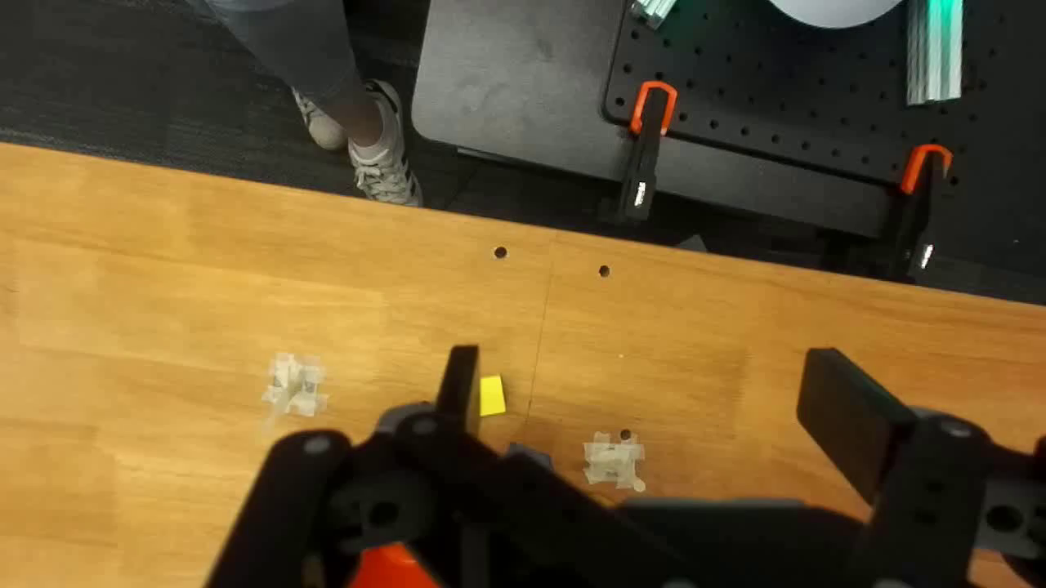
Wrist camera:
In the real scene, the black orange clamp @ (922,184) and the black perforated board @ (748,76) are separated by 17 cm, point to point.
